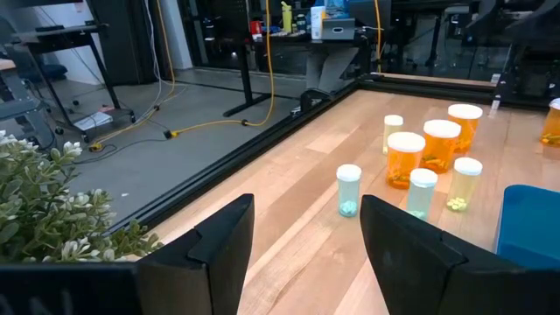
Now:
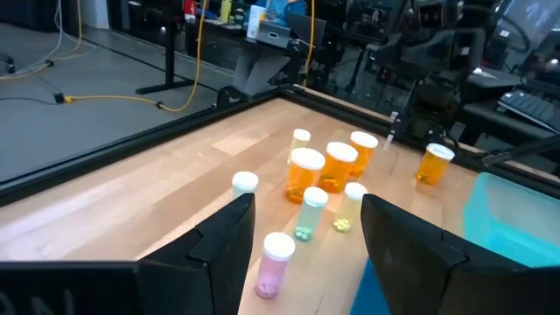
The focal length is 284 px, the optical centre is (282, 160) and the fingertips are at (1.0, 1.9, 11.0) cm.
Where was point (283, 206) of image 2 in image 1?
[389, 193]
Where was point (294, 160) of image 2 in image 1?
[391, 146]
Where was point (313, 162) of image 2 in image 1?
[412, 144]
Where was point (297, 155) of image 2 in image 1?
[393, 140]
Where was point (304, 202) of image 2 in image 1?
[413, 185]
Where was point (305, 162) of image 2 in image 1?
[404, 146]
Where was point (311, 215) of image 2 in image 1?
[420, 198]
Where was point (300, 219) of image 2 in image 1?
[409, 203]
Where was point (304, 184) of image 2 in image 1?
[406, 168]
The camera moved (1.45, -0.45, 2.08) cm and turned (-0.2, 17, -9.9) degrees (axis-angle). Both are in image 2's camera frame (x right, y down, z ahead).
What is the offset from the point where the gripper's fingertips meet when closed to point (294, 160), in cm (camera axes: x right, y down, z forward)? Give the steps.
Match in image 1: (391, 146)
Lens distortion: small
Without the rotation = (391, 146) rotated by (0.2, -17, 9.9) degrees = (303, 157)
Disparity in x = 303 - 294 = 9 px, too small to triangulate
Depth ~ 36.2 cm
Right of the camera = (x - centre x) * depth / focal length = (294 - 282) * 36.2 / 284 = 1.5 cm
Down from the camera = (y - centre y) * depth / focal length = (160 - 160) * 36.2 / 284 = 0.0 cm
Offset = (right, down, depth) - fingertips = (1.5, 0.0, 36.2) - (1.0, 1.9, 11.0) = (0.5, -1.9, 25.2) cm
Between the fingers? no
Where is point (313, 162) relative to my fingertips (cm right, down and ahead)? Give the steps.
Match in image 1: (412, 144)
Lens distortion: small
Without the rotation = (412, 144) rotated by (0.2, -17, 9.9) degrees = (321, 158)
Disparity in x = 321 - 313 = 8 px, too small to triangulate
Depth ~ 36.0 cm
Right of the camera = (x - centre x) * depth / focal length = (313 - 282) * 36.0 / 284 = 3.9 cm
Down from the camera = (y - centre y) * depth / focal length = (162 - 160) * 36.0 / 284 = 0.3 cm
Offset = (right, down, depth) - fingertips = (3.9, 0.3, 36.0) - (1.0, 1.9, 11.0) = (2.9, -1.6, 25.0) cm
Between the fingers? no
